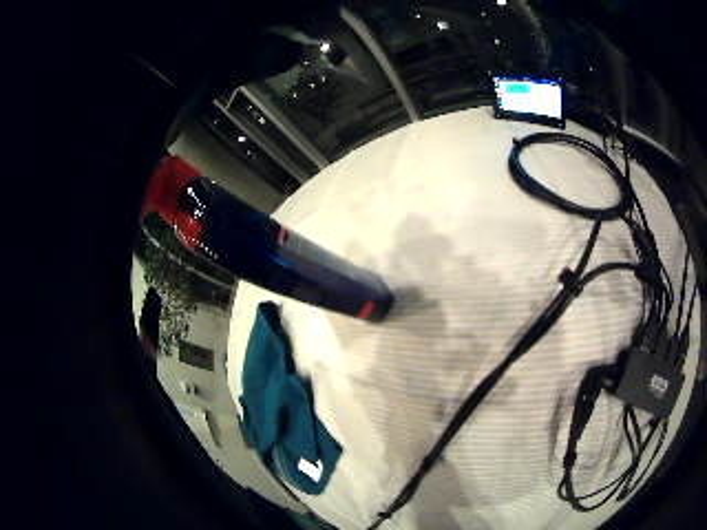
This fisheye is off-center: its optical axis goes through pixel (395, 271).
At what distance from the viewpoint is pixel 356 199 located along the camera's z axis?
0.271 meters

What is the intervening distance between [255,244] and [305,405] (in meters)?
0.210

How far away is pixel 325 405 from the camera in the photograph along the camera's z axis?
5.81 inches

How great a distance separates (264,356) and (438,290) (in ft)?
0.953

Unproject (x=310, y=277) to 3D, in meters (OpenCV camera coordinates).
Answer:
(-0.049, 0.004, 0.090)

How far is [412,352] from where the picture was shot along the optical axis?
0.129 meters

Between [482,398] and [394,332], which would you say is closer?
[482,398]

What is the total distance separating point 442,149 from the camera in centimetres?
21.9

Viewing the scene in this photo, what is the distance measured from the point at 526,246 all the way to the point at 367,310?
142 millimetres

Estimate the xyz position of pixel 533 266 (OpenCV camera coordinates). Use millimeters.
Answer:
(107, -4, 105)

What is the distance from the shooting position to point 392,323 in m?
0.150

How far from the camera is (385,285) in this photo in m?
0.160

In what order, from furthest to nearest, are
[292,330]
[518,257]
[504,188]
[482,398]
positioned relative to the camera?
[292,330] > [504,188] > [518,257] > [482,398]

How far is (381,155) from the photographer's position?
315 millimetres

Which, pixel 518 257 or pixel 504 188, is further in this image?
pixel 504 188

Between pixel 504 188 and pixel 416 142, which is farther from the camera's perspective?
pixel 416 142

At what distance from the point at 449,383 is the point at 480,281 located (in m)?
0.082

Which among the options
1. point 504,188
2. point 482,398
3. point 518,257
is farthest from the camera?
point 504,188

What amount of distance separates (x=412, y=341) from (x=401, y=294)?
0.044 m

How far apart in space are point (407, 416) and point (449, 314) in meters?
0.092

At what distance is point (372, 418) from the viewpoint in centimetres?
11.9

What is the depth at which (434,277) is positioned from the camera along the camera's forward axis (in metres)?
0.147

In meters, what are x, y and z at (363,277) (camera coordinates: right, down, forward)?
(-0.026, 0.005, 0.137)
